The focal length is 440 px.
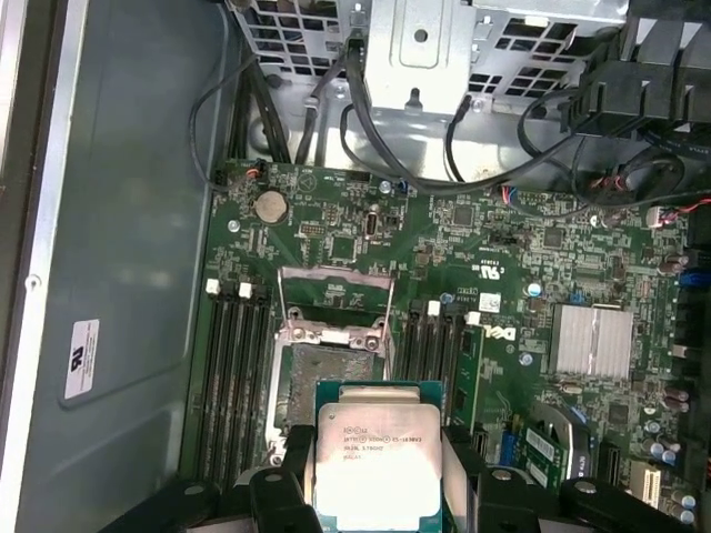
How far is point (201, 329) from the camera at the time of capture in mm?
282

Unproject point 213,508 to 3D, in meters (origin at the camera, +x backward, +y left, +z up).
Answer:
(-0.102, 0.032, -0.055)

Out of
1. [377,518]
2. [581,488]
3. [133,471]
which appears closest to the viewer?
[581,488]

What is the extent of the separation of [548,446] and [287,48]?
0.265 m

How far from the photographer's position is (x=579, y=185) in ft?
0.916

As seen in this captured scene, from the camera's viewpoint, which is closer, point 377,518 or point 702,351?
point 377,518

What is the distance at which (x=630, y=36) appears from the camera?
20.5 centimetres

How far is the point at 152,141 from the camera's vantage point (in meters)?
0.204

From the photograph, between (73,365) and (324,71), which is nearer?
(73,365)

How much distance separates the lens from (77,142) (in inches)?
5.73

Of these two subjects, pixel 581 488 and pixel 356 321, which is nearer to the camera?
pixel 581 488

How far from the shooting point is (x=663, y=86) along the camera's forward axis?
207mm

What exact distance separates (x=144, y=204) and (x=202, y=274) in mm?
88

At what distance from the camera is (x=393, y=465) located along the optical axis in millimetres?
150

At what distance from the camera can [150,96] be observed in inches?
7.69

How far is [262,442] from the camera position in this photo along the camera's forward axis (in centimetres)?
27.9

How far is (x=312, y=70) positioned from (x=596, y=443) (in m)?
0.294

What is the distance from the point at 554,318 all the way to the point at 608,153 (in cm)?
11.3

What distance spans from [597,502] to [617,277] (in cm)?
21.3

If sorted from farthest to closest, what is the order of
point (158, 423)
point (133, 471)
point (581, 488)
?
1. point (158, 423)
2. point (133, 471)
3. point (581, 488)

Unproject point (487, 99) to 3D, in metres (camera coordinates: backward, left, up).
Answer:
(-0.296, -0.091, 0.116)

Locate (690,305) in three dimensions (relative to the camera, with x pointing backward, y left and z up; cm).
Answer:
(-27.0, -20.9, -2.1)

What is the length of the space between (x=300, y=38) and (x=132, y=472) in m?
0.256
